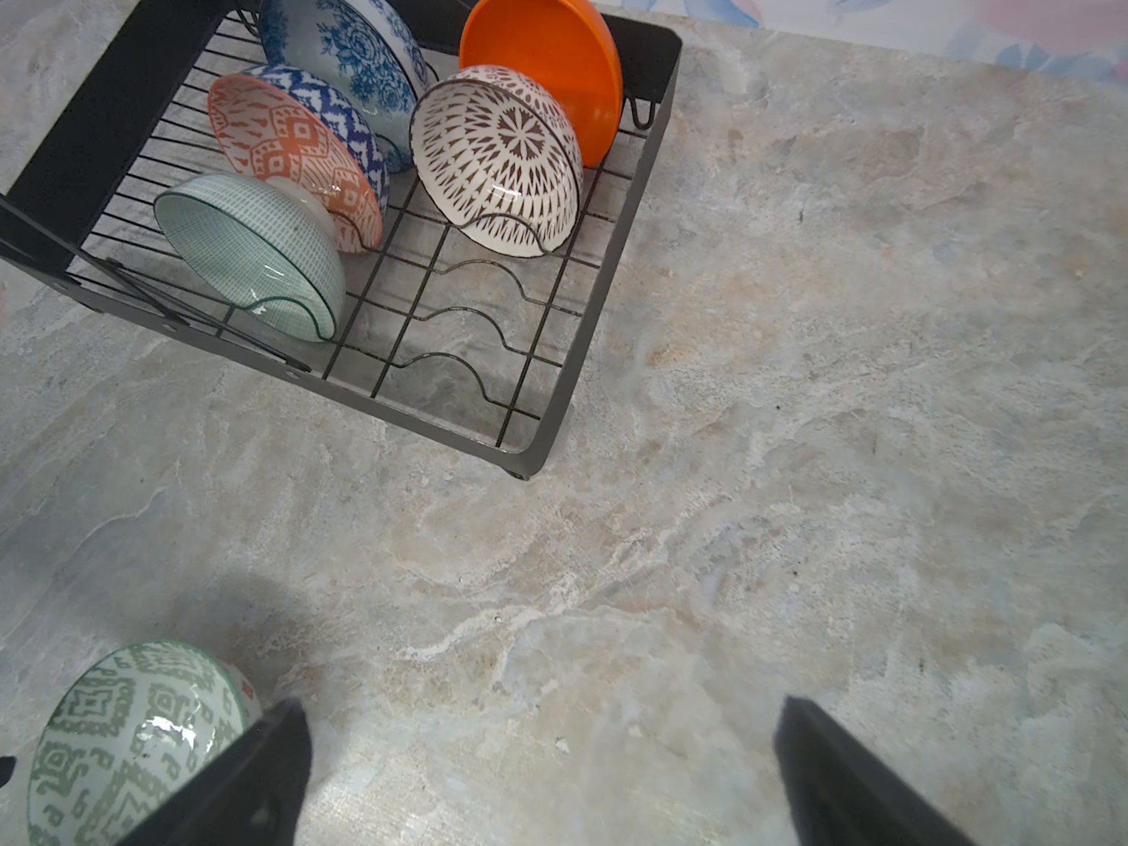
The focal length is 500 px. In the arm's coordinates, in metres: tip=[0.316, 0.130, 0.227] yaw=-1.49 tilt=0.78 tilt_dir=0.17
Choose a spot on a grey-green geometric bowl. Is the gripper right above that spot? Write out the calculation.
Grey-green geometric bowl: at (128, 751)
Spot straight below the gripper: (570, 646)
Offset right in the picture ≈ -0.250 m
Offset up in the picture ≈ -0.051 m
Picture right, in the arm's axes = (cos(yaw), sin(yaw)) = (cos(-1.49), sin(-1.49)) = (0.081, -0.997)
Picture up, in the arm's axes = (-sin(yaw), cos(yaw)) = (0.997, 0.081)
Move = offset right × picture right + offset up × picture up = -0.250 × (0.081, -0.997) + (-0.051) × (0.997, 0.081) = (-0.071, 0.245) m
Target = tip + move = (0.316, 0.130) + (-0.071, 0.245) = (0.245, 0.375) m
Length of the move = √((-0.071)² + 0.245²) = 0.255 m
Lined up (within 0.02 m)? 0.255 ≥ 0.02, so no
